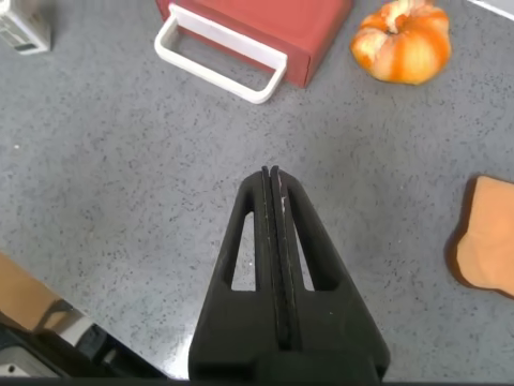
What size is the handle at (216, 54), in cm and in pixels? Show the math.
Actual span ≈ 15.2 cm
Edge pixels: (160, 29), (279, 82)
Span in pixels = √((279 - 160)² + (82 - 29)²) = 130 px
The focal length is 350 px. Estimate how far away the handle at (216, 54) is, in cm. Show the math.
Depth = focal length × actual span / span in pixels = 350 × 15.2 / 130 = 40.9 cm
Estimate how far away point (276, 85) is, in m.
0.384
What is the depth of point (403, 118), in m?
0.400
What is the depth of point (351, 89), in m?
0.412
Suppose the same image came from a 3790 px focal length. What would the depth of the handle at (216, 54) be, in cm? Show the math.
Depth = focal length × actual span / span in pixels = 3790 × 15.2 / 130 = 443.1 cm
